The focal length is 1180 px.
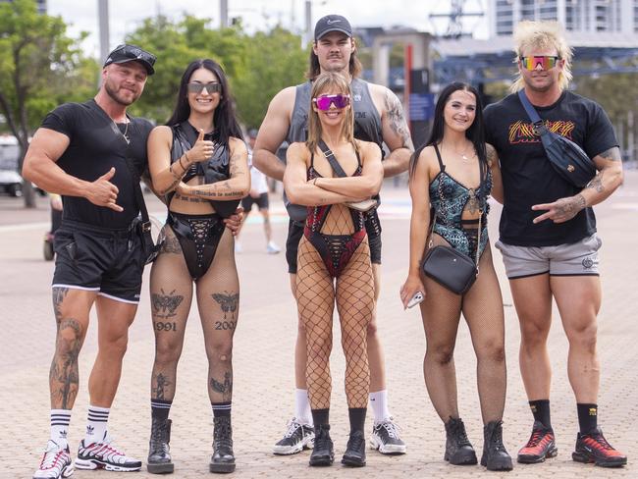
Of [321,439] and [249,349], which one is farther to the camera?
[249,349]

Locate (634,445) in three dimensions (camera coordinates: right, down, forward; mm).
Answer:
(1650, 1075, 6184)

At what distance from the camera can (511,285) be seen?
6078 mm

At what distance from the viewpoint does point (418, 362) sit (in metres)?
8.91

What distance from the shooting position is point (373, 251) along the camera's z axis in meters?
6.20

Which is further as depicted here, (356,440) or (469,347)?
(469,347)

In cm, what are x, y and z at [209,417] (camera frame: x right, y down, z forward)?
(-66, 107, 709)

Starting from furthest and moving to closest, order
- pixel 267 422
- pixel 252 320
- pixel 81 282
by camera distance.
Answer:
1. pixel 252 320
2. pixel 267 422
3. pixel 81 282

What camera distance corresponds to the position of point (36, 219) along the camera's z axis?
3023cm

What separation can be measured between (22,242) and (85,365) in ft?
44.5

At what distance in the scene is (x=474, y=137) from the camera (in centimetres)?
588

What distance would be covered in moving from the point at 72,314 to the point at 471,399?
2.87 m

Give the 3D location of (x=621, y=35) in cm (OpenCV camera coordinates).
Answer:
(1631, -1097, 6369)

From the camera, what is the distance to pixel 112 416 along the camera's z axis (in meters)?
7.16

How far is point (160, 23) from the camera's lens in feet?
154

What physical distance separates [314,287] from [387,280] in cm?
851

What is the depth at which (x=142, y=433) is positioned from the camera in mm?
6711

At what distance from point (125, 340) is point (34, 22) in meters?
29.5

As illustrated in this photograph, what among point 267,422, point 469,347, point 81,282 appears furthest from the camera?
point 469,347

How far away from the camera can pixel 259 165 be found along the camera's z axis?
6.39 meters

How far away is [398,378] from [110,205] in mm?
3290

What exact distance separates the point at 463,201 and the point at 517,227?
1.24 ft

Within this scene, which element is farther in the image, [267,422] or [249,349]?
[249,349]
